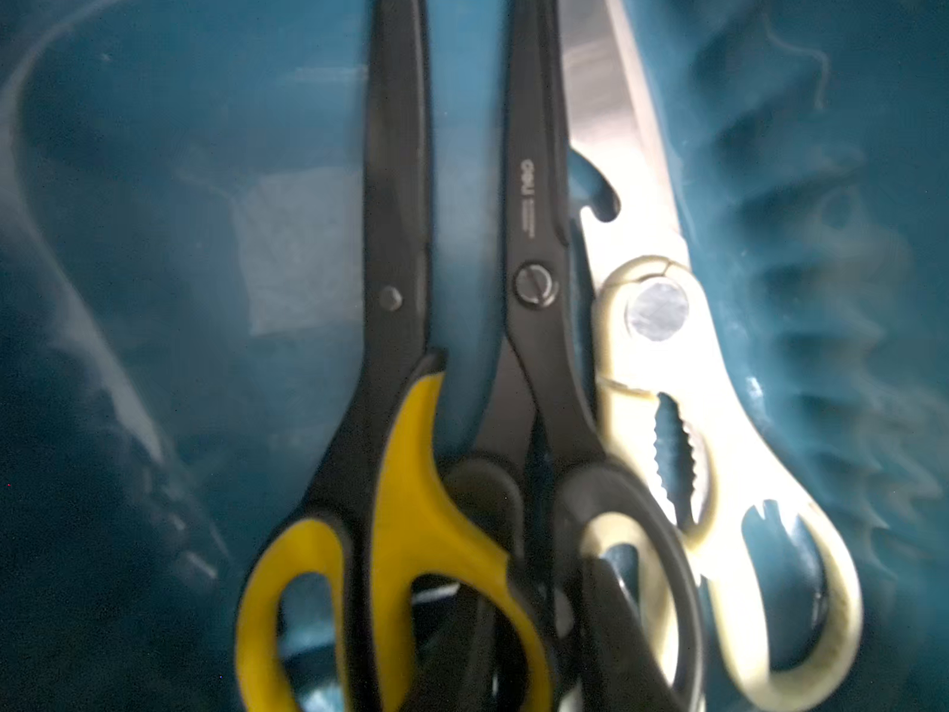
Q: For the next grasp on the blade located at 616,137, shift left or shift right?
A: Right, no doubt.
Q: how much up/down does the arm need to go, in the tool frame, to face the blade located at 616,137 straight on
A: Target offset 8.7 cm up.
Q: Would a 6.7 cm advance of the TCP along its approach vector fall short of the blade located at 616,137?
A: No
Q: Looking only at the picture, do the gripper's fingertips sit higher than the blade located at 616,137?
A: No.
